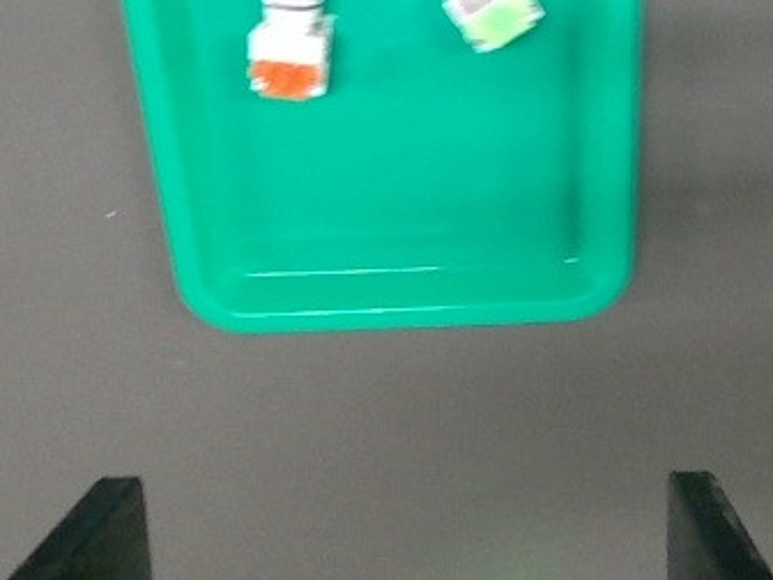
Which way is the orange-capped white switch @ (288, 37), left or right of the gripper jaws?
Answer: Should be left.
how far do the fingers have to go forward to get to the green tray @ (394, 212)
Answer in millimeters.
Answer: Still 371 millimeters.
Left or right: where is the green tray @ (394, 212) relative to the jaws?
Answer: For the green tray @ (394, 212), it's left.
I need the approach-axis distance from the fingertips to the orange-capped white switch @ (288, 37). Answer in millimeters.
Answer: 312 millimeters in the pointing direction.
